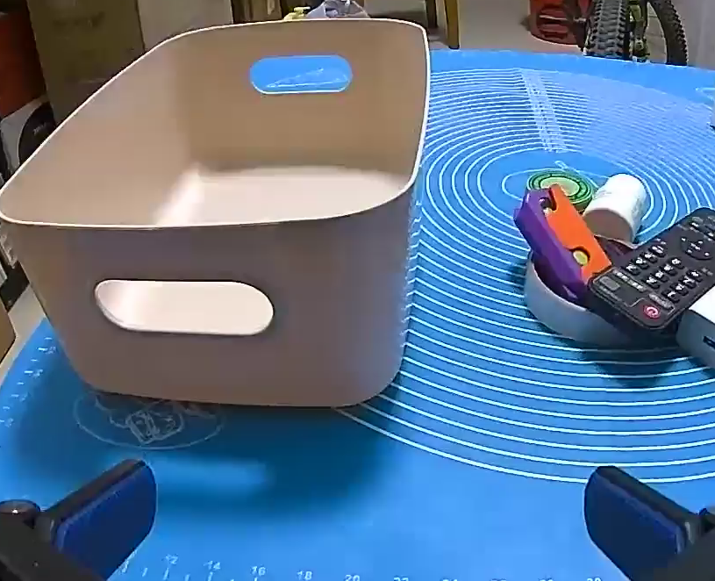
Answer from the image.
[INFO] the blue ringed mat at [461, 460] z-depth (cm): 29.2
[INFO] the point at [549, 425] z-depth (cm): 30.5
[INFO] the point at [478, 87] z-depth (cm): 66.1
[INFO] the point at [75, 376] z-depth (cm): 35.1
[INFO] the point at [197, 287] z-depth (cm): 40.7
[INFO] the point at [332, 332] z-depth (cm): 27.8
